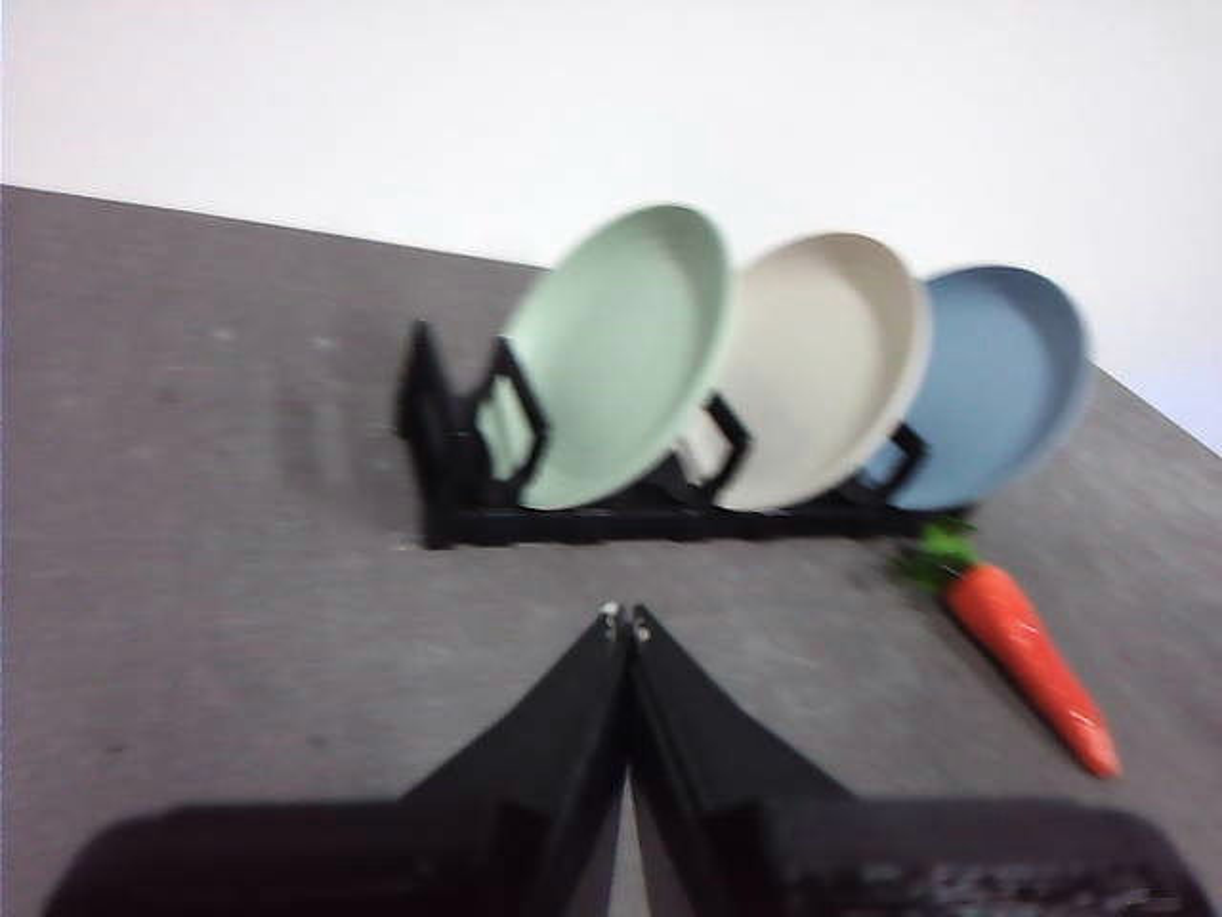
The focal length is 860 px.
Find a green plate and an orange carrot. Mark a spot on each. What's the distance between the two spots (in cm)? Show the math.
Green plate: at (621, 348), depth: about 53.7 cm
Orange carrot: at (1028, 656), depth: about 50.7 cm
Gap in the image plane: about 29.9 cm
Depth gap = 53.7 - 50.7 = 3.0 cm
Straight-line distance = sqrt(gap in the image plane^2 + depth gap^2) = sqrt(29.9^2 + 3.0^2) = 30.1 cm
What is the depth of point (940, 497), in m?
0.59
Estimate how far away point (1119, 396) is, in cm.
99.0
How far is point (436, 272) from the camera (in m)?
0.77
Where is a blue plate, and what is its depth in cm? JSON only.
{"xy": [997, 383], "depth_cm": 62.3}
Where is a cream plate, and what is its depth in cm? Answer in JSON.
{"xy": [825, 363], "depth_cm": 56.2}
